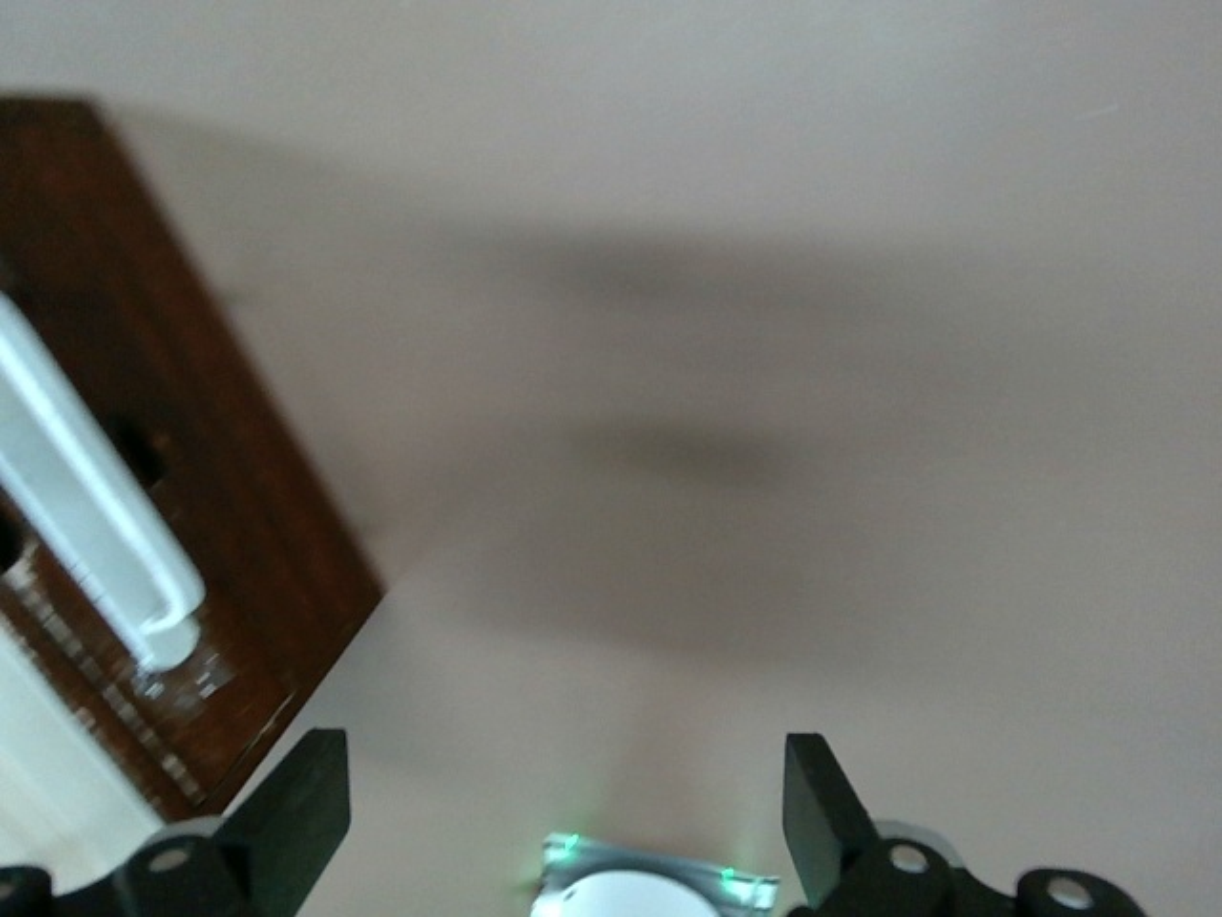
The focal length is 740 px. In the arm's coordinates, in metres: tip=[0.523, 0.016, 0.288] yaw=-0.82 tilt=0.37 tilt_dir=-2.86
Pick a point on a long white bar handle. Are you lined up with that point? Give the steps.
Long white bar handle: at (86, 499)
Spot straight below the gripper: (679, 316)
Error right in the image ≈ -0.258 m
Error up in the image ≈ -0.046 m
Image right, in the arm's axes = (cos(yaw), sin(yaw)) = (cos(-0.82), sin(-0.82)) = (0.682, -0.731)
Image up, in the arm's axes = (-sin(yaw), cos(yaw)) = (0.731, 0.682)
Move = error right × image right + error up × image up = -0.258 × (0.682, -0.731) + (-0.046) × (0.731, 0.682) = (-0.210, 0.157) m
New position = tip + move = (0.523, 0.016) + (-0.210, 0.157) = (0.313, 0.173) m
Length of the move = √((-0.210)² + 0.157²) = 0.262 m
Lined up (within 0.02 m)? 0.262 ≥ 0.02, so no
